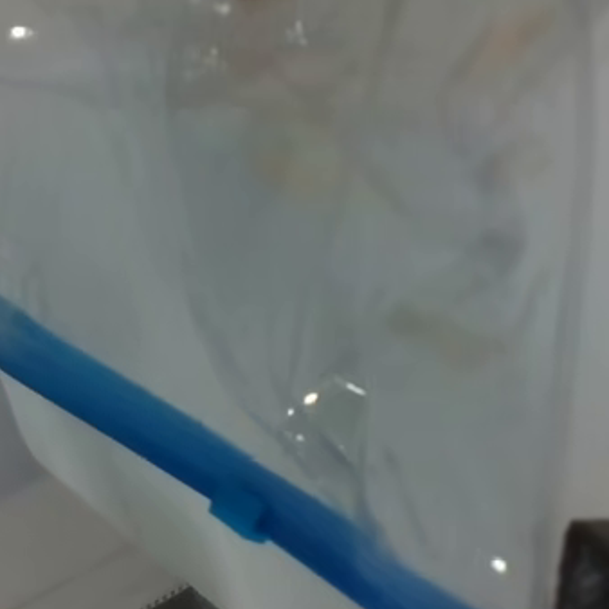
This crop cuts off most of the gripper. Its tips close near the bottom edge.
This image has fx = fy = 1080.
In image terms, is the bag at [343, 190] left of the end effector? No
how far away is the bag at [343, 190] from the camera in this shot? 12.3 inches
